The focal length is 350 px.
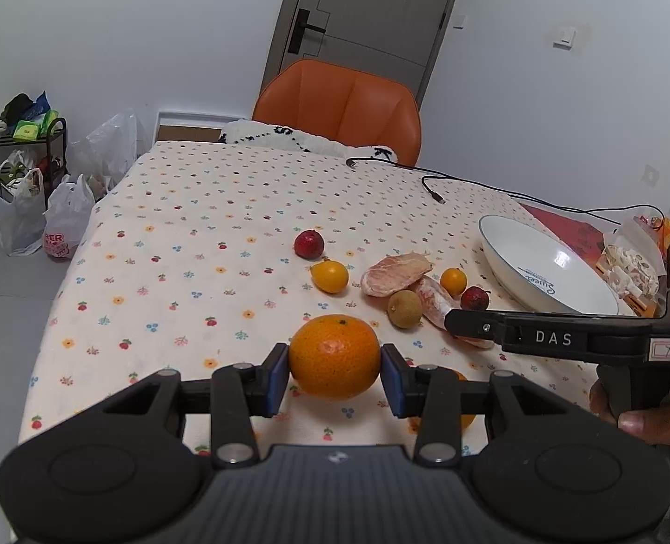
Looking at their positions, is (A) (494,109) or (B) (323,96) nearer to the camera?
(B) (323,96)

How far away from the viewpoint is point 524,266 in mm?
404

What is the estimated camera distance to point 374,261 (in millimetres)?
324

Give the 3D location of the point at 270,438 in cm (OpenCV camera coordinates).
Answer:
(-3.2, 8.3, 15.8)

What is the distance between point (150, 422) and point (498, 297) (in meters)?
0.337

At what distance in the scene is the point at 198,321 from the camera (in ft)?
0.678

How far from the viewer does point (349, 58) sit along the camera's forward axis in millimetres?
1546

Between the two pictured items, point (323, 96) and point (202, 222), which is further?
point (323, 96)

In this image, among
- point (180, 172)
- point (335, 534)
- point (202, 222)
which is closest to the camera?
point (335, 534)

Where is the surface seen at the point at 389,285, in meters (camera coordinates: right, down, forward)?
(0.040, 0.010, 0.255)

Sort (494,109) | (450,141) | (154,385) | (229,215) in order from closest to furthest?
(154,385) → (229,215) → (494,109) → (450,141)

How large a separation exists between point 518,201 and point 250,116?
1.367m

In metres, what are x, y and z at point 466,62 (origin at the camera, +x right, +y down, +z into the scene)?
(0.664, -1.058, 1.425)

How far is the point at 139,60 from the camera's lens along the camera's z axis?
123.4 cm

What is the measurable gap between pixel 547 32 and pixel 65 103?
7.354 ft

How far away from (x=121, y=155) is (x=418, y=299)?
1516 millimetres

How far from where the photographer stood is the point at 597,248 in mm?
667

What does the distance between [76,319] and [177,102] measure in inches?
64.98

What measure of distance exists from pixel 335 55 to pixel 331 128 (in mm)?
862

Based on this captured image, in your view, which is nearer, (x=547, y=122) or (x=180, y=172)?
(x=180, y=172)

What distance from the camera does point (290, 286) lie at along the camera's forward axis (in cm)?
26.0

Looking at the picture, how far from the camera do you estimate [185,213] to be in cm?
30.8

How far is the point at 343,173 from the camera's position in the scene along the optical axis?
519 millimetres
